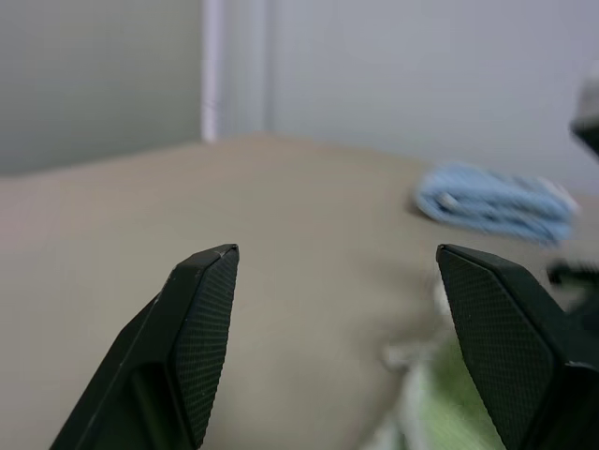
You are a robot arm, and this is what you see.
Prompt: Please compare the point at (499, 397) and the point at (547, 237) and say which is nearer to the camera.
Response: the point at (499, 397)

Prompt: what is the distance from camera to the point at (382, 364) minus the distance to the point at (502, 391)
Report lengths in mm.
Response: 139 mm

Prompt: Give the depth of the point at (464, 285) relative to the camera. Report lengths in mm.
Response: 88 mm

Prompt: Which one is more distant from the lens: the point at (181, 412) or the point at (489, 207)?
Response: the point at (489, 207)

